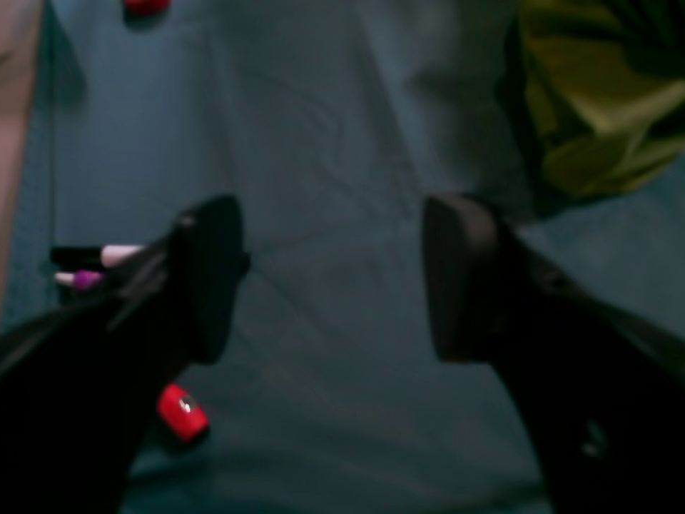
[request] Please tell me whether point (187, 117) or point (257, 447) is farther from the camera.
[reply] Point (187, 117) is the more distant one.
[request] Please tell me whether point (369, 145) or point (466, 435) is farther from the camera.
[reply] Point (369, 145) is the more distant one.
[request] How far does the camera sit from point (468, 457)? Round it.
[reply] 0.21 metres or so.
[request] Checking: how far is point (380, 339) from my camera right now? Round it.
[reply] Approximately 0.24 metres.
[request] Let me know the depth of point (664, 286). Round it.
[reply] 0.23 metres.
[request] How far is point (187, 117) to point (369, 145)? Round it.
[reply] Somewhere around 0.16 metres.
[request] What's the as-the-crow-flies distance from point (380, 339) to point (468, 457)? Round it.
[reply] Somewhere around 0.08 metres.
